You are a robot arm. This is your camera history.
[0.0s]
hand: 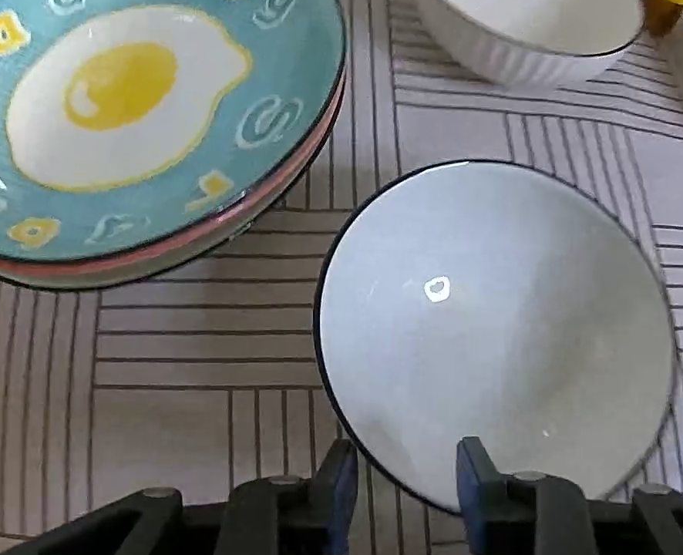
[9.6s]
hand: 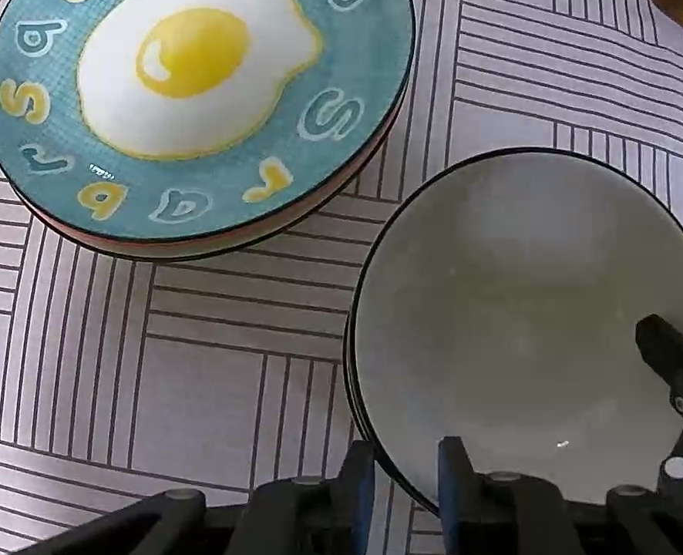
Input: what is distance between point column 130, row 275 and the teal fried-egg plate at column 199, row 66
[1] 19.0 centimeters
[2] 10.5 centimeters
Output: 2
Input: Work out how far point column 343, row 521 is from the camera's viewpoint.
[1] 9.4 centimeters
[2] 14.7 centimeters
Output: 1
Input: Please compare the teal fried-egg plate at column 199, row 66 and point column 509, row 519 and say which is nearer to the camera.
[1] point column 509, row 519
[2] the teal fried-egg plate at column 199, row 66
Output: 1
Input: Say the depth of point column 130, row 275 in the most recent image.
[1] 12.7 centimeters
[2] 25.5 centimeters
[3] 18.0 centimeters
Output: 2
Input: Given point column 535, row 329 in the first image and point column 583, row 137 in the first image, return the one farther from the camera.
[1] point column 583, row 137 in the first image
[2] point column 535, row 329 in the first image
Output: 1
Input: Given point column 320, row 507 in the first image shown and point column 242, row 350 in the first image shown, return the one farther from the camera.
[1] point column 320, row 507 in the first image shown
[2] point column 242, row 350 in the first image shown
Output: 2
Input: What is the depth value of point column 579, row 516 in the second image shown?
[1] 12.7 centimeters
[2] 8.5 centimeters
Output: 2
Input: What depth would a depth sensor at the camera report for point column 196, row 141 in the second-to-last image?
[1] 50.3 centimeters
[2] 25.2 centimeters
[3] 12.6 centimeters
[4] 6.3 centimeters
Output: 2
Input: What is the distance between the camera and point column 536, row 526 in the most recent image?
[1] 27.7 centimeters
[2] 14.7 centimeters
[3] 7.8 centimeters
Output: 3
